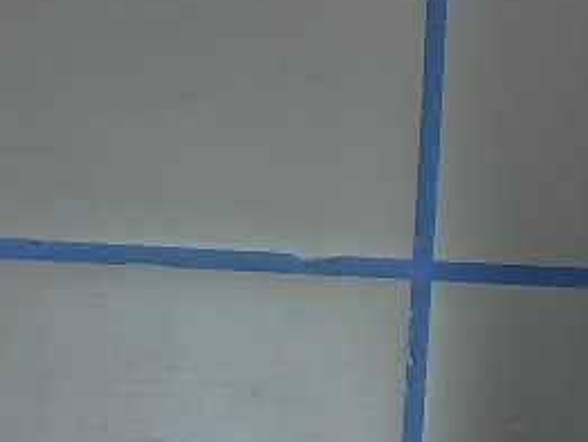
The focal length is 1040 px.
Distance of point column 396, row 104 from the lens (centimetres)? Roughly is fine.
About 50 centimetres.
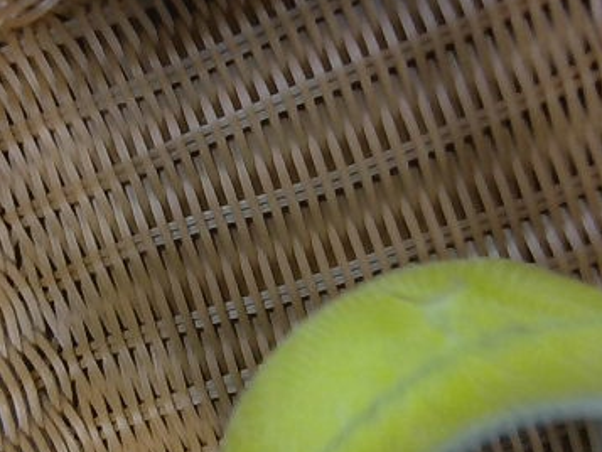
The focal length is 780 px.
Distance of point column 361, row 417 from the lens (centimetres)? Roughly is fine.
About 14 centimetres.
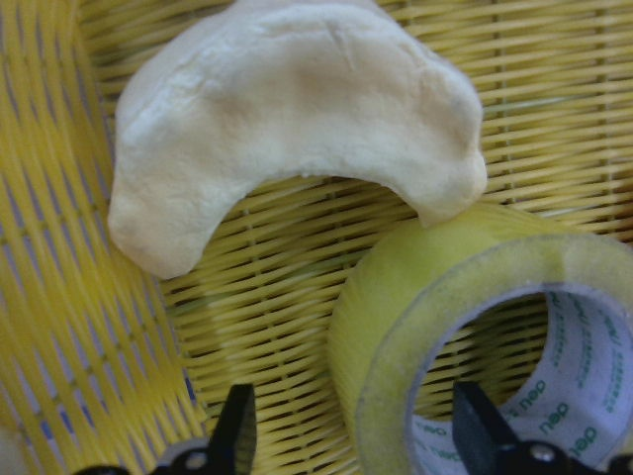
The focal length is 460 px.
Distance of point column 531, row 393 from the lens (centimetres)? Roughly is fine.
About 19 centimetres.
